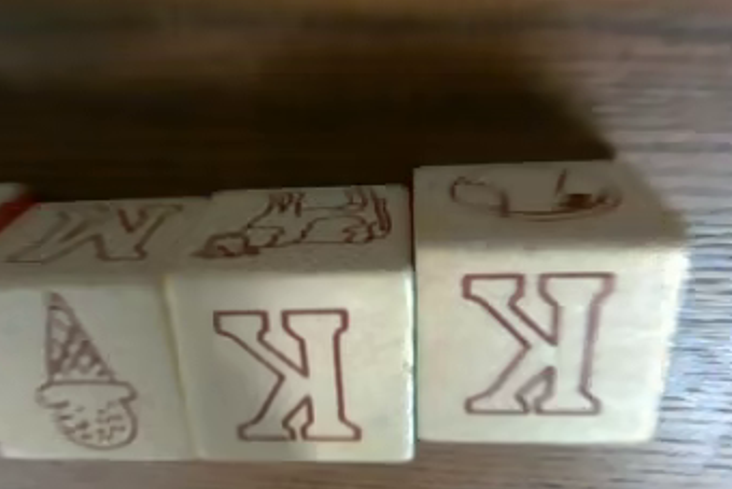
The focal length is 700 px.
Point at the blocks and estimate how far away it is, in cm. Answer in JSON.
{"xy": [212, 337], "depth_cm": 8.7}
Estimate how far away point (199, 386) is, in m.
0.091
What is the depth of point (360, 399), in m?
0.089
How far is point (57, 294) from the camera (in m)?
0.087
